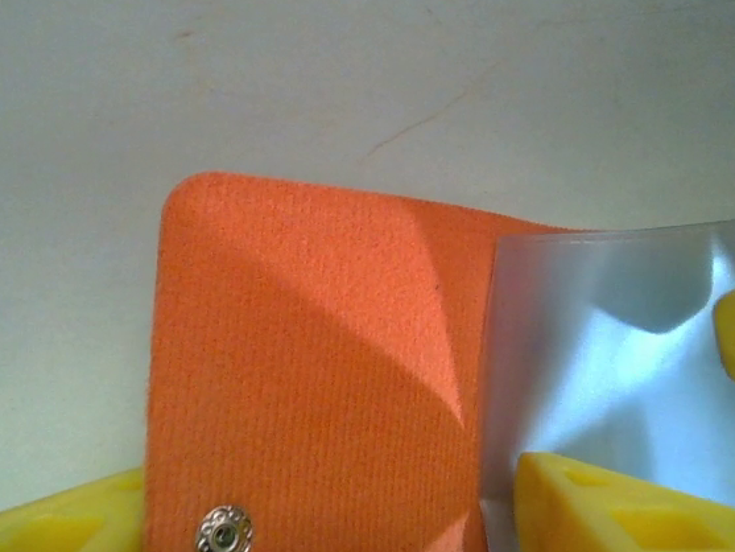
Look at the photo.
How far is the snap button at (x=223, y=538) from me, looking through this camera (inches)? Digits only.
2.7
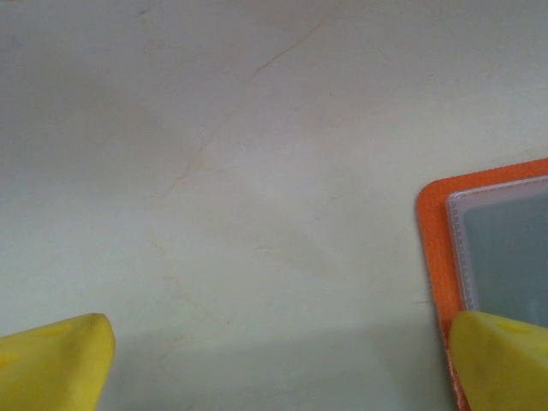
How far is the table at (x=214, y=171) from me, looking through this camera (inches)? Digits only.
4.3
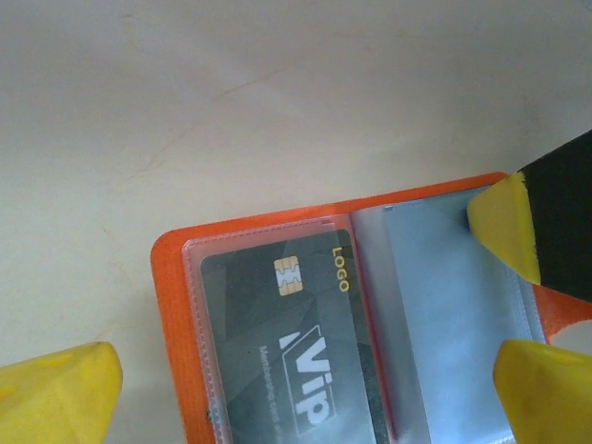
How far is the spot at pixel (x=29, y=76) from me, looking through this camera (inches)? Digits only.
5.1
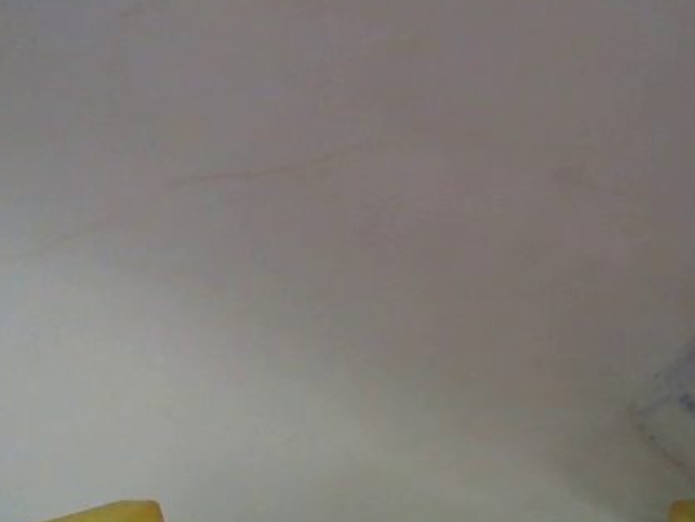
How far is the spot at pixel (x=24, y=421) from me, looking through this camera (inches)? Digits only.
5.7
